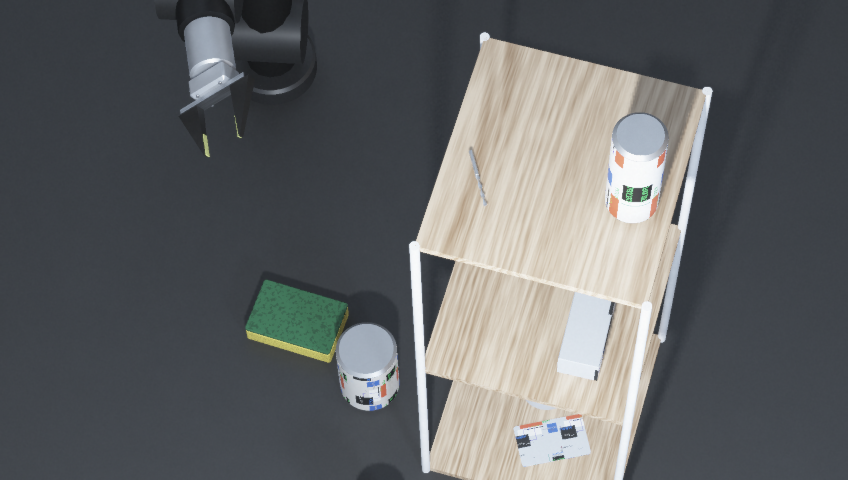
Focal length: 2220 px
What's the depth of the card located at column 552, row 440 in this frame?
[1] 5.3 metres [2] 2.7 metres
-> 2
What's the depth of the spot at pixel column 497, row 413 in this frame?
[1] 2.7 metres [2] 5.7 metres [3] 11.8 metres
-> 1
What's the depth of the sponge located at column 297, row 320 in this frame?
[1] 2.8 metres [2] 4.3 metres
-> 1
What's the depth of the can located at column 636, row 167 in this frame?
[1] 2.1 metres [2] 0.3 metres [3] 1.1 metres [4] 0.6 metres
-> 1
What's the depth of the spot at pixel column 430, row 175 in this frame?
[1] 6.3 metres [2] 13.6 metres [3] 29.5 metres [4] 2.9 metres
-> 4
What's the depth of the spot at pixel column 613, row 137 in this frame?
[1] 1.4 metres [2] 0.7 metres [3] 1.0 metres [4] 2.1 metres
-> 4
